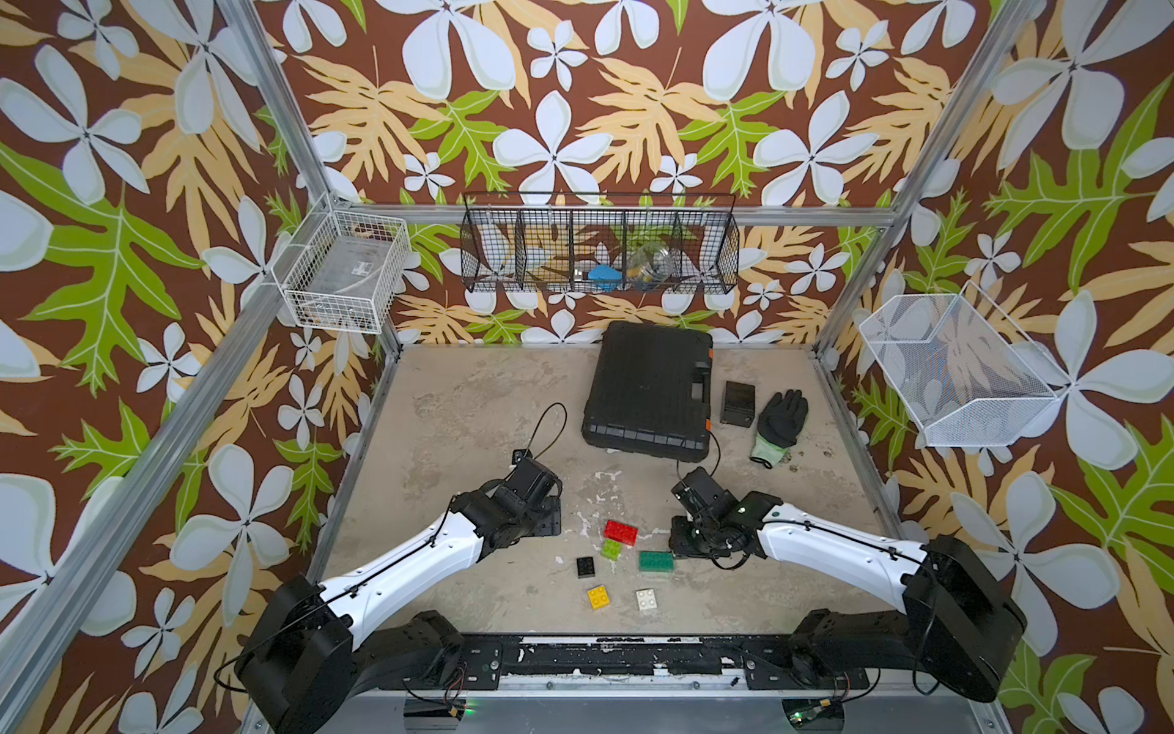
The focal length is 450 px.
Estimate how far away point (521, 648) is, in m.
0.777
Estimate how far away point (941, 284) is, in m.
0.851
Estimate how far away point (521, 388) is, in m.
1.148
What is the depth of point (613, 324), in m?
1.194
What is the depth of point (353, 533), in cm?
90.8
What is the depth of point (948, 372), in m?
0.825
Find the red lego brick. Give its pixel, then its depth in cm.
(622, 533), 88.4 cm
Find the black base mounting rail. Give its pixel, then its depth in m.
(719, 661), 0.764 m
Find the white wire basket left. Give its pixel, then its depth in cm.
(343, 270), 86.7 cm
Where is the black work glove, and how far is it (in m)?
(779, 422), 1.055 m
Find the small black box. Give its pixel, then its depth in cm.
(739, 410), 104.7 cm
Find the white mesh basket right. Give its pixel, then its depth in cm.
(961, 367), 80.3 cm
